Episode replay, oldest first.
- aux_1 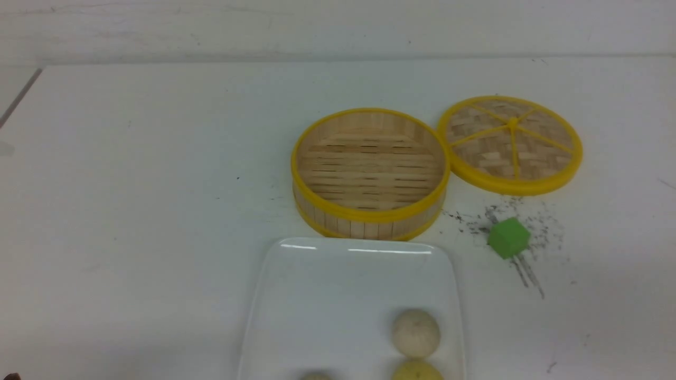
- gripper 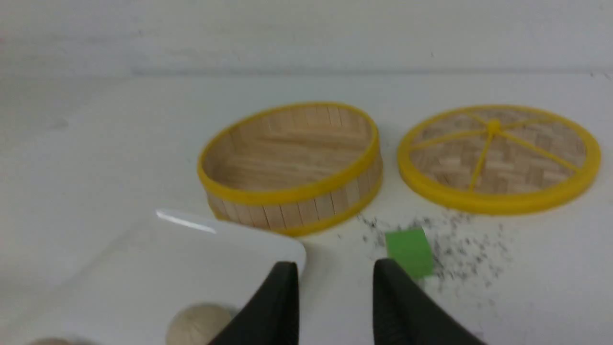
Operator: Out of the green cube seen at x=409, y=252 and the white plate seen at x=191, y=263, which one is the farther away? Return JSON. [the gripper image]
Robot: {"value": "white plate"}
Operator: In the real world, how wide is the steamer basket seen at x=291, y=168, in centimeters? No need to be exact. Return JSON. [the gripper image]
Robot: {"value_cm": 20}
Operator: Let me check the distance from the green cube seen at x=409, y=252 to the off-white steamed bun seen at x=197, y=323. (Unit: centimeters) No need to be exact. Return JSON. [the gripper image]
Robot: {"value_cm": 19}
